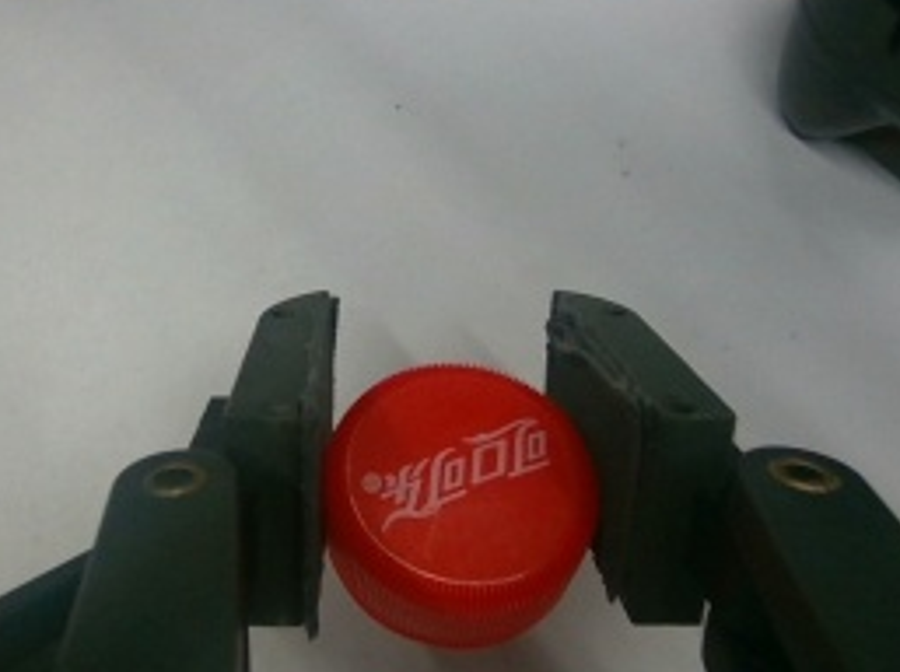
gripper opening for the cap located at (457, 498) ... 28mm.
distance camera to the cap located at (457, 498) ... 79mm.
